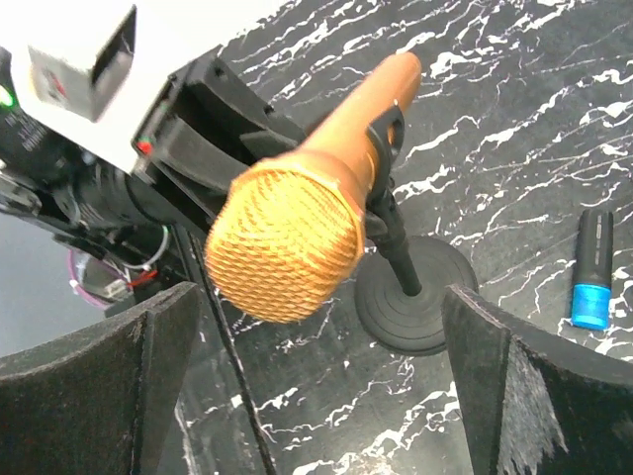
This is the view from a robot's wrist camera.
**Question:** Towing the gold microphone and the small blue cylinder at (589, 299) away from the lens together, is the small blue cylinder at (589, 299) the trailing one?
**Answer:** no

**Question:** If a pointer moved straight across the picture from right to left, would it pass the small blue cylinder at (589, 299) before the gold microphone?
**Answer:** yes

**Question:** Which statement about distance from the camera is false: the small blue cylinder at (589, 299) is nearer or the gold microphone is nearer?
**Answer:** the small blue cylinder is nearer

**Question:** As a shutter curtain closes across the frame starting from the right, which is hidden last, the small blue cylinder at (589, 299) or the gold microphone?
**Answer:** the gold microphone

